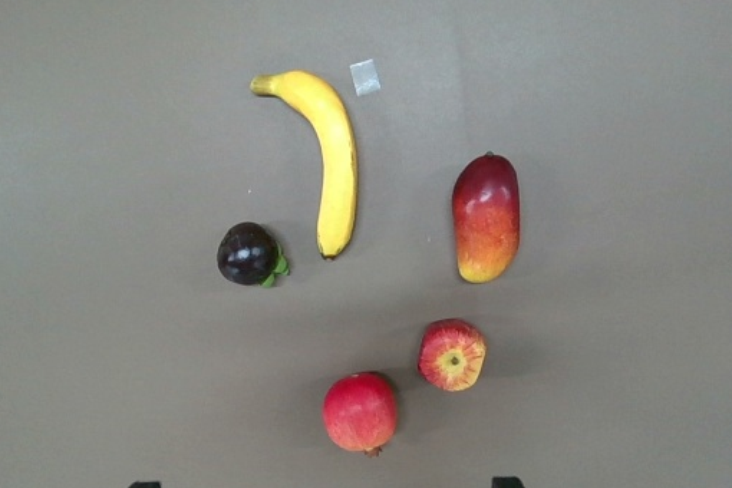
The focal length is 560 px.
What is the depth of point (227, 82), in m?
0.55
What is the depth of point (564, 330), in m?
0.57
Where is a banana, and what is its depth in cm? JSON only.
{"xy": [302, 89], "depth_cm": 52.4}
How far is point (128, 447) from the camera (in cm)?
64.3
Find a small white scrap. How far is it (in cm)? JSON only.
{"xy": [366, 81], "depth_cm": 54.2}
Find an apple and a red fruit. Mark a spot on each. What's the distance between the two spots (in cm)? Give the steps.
Apple: pixel (452, 350), depth ≈ 53.1 cm
Red fruit: pixel (359, 405), depth ≈ 54.8 cm
Difference across the image ≈ 10.5 cm
Depth difference = 54.8 − 53.1 = 1.7 cm
Straight-line distance = √(difference across the image² + depth difference²) = √(10.5² + 1.7²) = 10.6 cm
